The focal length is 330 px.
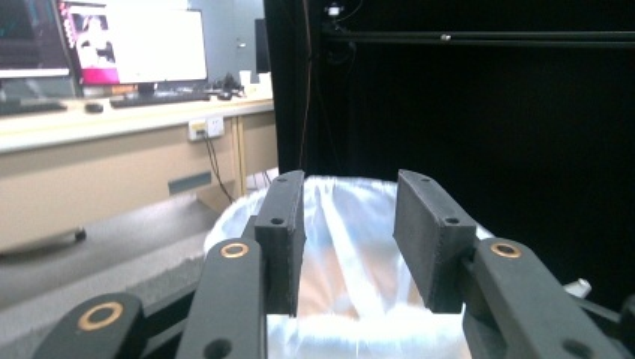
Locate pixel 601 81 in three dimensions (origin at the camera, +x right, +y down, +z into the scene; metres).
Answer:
(0.734, -0.255, 0.837)

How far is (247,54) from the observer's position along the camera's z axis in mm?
4787

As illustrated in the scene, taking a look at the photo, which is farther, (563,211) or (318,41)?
(318,41)

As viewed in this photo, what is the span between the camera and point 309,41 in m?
1.372

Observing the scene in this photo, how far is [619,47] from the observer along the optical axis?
77.6 cm

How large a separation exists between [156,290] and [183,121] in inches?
29.57

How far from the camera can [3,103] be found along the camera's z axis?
1341 millimetres

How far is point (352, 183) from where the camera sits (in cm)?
37.9

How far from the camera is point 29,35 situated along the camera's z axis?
51.05 inches

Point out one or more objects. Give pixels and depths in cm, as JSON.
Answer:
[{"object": "bag", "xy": [348, 262], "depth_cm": 38.7}]

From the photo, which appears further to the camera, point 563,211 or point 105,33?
point 105,33

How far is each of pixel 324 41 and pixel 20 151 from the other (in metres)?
1.199

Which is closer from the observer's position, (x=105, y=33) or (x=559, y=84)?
(x=559, y=84)

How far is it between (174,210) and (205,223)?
0.304 meters

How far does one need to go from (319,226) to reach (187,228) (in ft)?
5.626

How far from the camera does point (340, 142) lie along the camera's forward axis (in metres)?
1.558

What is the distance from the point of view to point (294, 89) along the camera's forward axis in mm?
1491

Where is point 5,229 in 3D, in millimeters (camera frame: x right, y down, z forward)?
(-1096, 175, 1132)
